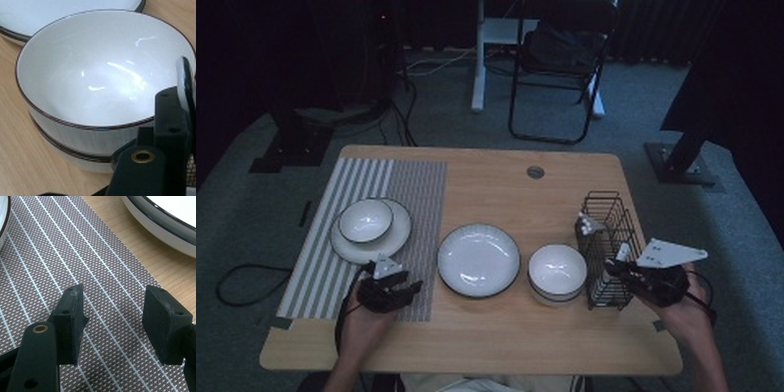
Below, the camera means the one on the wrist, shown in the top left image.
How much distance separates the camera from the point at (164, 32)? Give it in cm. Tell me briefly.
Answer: Estimated at 20.7 centimetres.
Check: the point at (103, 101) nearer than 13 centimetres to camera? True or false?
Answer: False
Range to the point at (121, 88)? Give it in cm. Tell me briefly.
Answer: 22.5 centimetres or so.
